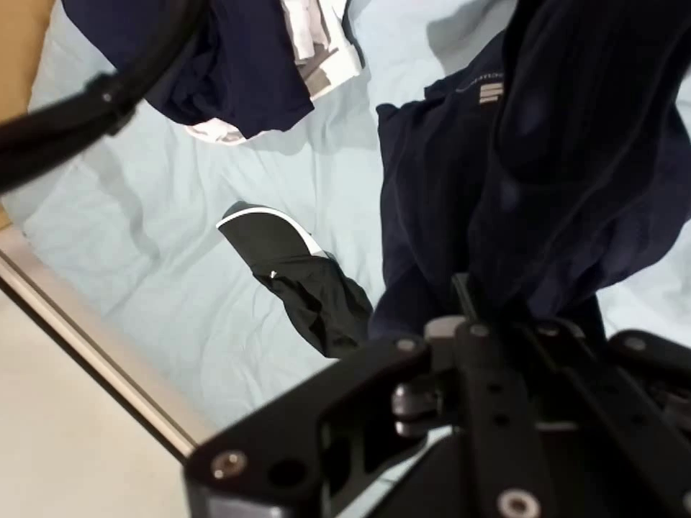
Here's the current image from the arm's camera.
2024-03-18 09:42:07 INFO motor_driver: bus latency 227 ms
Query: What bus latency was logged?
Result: The logged bus latency was 227 ms.
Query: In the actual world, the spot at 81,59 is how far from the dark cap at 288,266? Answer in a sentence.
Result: The real-world distance between the spot at 81,59 and the dark cap at 288,266 is approximately 0.366 m.
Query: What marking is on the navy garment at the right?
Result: A small pale logo of stripes
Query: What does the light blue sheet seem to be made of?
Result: It seems to be made of soft fabric.
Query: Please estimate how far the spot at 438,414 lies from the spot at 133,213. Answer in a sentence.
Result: The direct distance between the spot at 438,414 and the spot at 133,213 works out to 0.876 m.
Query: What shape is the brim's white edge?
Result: The white edge is a curved arc.
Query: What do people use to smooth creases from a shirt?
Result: A clothes iron
